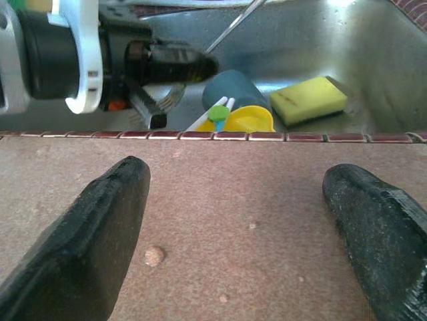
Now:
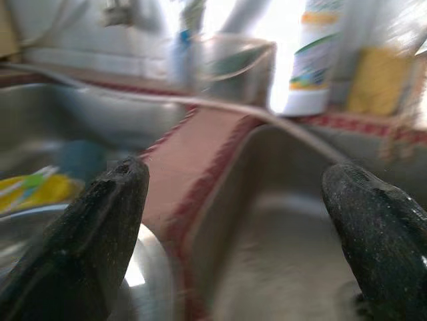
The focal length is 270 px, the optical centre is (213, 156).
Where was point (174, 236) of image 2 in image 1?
out of view
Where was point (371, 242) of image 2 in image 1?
on the gripper
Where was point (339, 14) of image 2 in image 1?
out of view
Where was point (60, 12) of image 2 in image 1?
out of view
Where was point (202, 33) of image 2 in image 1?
out of view
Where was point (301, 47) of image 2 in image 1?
out of view
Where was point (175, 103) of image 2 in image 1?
out of view
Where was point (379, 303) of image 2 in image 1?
on the gripper
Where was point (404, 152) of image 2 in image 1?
out of view
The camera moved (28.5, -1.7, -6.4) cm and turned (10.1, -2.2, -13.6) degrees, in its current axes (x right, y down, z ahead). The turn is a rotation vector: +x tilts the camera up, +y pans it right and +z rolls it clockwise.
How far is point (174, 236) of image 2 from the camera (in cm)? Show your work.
In image 1: out of view, so can't triangulate
Estimated depth ≈ 18.8 cm
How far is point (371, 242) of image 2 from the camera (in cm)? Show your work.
In image 1: it moves with the camera, so can't triangulate
Estimated depth ≈ 7.2 cm
